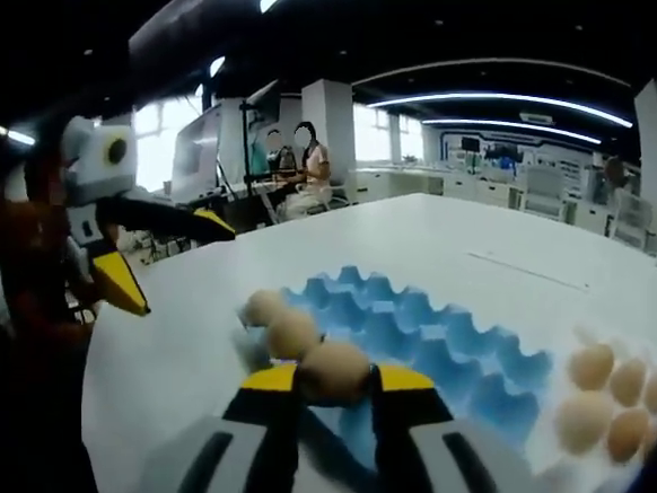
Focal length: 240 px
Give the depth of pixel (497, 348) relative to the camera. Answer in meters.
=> About 0.135 meters.
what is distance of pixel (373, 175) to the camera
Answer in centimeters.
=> About 321.7 centimeters.
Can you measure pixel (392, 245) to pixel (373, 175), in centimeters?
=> About 300.9 centimeters.
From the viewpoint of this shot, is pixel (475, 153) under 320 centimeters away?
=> Nope.
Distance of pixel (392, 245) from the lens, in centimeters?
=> About 42.8 centimeters.
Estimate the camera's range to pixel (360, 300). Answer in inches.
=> About 8.3 inches.
